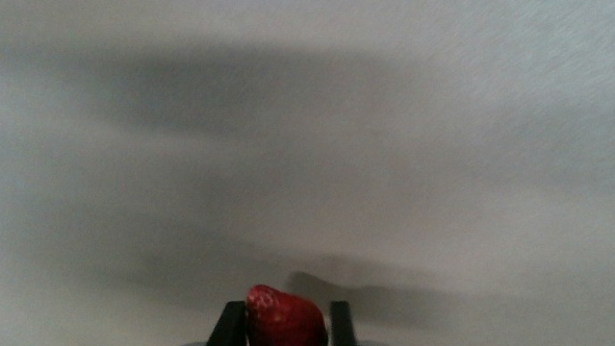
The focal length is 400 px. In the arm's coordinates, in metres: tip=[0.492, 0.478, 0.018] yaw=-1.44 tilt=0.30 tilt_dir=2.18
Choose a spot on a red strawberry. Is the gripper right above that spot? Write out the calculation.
Red strawberry: pixel (286, 331)
Spot straight below the gripper: (287, 323)
Gap right in the picture ~ 0.005 m
Gap up in the picture ~ 0.009 m
Picture right, in the arm's axes = (cos(yaw), sin(yaw)) = (cos(-1.44), sin(-1.44)) = (0.130, -0.991)
Picture up, in the arm's axes = (-sin(yaw), cos(yaw)) = (0.991, 0.130)
Move = gap right * picture right + gap up * picture up = 0.005 * (0.130, -0.991) + 0.009 * (0.991, 0.130) = (0.010, -0.004) m
Target = tip + move = (0.492, 0.478) + (0.010, -0.004) = (0.502, 0.474) m
Distance to move = sqrt(0.010**2 + (-0.004)**2) = 0.011 m
Lined up (within 0.02 m)? 0.011 < 0.02, so yes
